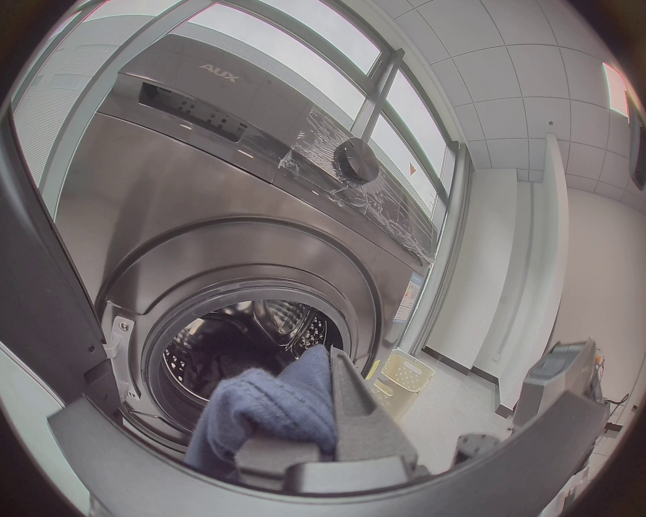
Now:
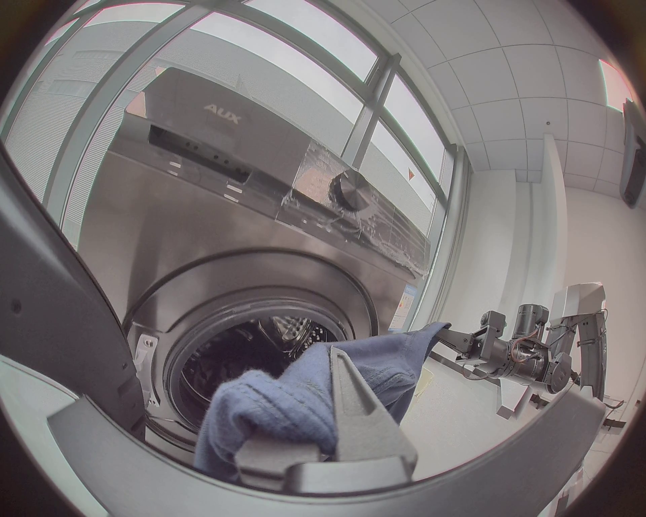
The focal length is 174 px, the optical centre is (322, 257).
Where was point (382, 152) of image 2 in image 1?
[382, 149]
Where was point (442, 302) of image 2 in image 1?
[441, 300]
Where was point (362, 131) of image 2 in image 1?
[363, 125]
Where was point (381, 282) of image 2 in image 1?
[387, 266]
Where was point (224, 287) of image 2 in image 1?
[211, 261]
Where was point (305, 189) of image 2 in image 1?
[306, 153]
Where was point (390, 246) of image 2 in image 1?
[397, 227]
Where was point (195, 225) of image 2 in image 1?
[182, 186]
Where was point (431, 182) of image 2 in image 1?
[432, 178]
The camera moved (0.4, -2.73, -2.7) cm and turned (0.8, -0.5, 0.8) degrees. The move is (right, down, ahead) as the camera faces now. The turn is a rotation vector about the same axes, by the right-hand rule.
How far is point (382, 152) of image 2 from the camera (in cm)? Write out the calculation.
Same point in image 1: (382, 149)
Lens distortion: too large to triangulate
Depth by eye ≈ 128.9 cm
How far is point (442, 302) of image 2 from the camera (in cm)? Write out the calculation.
Same point in image 1: (441, 300)
Lens distortion: too large to triangulate
Depth by eye ≈ 187.1 cm
